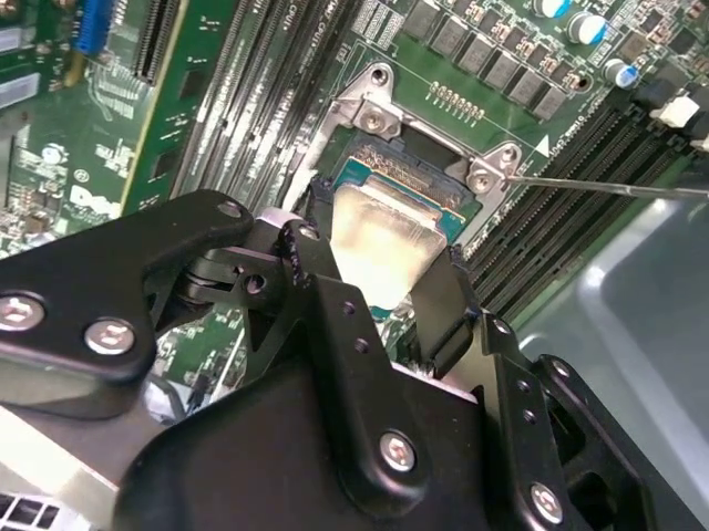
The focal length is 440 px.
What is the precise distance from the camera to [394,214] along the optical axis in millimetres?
142

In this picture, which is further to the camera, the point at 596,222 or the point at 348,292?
the point at 596,222

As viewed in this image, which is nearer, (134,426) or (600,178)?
(134,426)

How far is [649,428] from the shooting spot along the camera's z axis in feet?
0.463

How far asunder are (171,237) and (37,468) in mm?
43

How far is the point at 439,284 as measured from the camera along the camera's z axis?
144 mm

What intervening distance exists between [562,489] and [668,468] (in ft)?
0.293

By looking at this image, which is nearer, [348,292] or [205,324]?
[348,292]

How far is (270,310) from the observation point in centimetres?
10.8

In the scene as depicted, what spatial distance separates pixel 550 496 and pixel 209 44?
140mm

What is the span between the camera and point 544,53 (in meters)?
0.142

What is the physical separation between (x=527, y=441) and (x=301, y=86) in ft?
0.412

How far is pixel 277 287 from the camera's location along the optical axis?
10.7 cm

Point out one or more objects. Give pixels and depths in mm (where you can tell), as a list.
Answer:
- thin wire locking lever (620, 188)
- cpu (382, 249): 149 mm

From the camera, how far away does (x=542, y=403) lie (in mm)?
92

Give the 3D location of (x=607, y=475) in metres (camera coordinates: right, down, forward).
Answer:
(0.051, 0.043, 0.088)

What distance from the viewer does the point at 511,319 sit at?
207mm

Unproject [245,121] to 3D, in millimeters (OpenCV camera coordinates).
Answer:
(-38, -50, 155)
